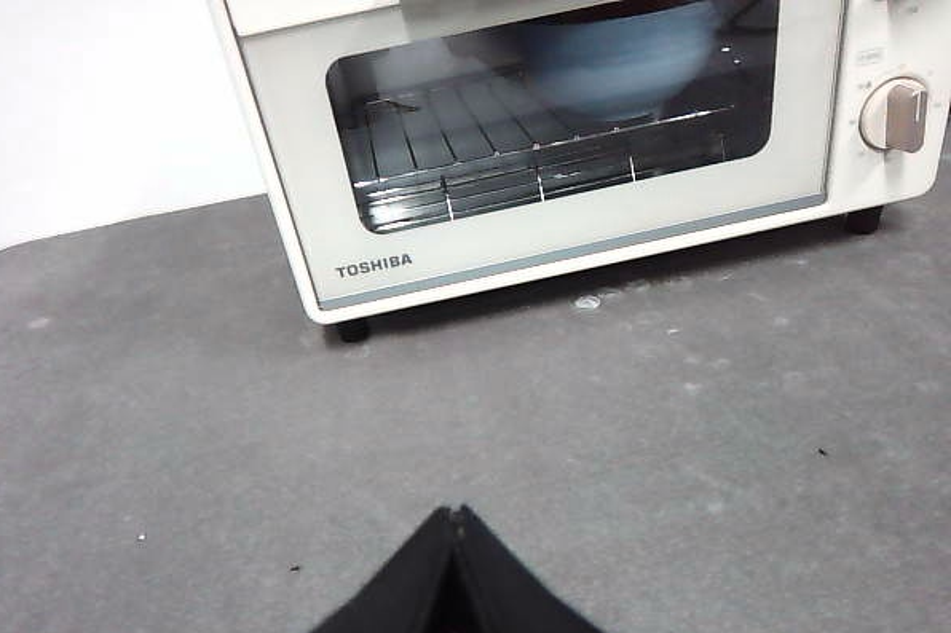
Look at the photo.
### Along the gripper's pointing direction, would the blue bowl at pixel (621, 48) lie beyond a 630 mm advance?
no

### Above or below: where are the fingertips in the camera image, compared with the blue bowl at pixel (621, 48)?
below

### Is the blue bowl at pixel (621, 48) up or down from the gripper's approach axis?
up

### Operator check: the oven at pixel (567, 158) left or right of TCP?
right

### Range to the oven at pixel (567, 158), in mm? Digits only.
381

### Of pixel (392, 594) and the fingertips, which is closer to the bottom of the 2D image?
pixel (392, 594)

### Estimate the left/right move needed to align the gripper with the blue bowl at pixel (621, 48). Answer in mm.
right: 83

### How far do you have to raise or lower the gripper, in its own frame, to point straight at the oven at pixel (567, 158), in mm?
up: 49

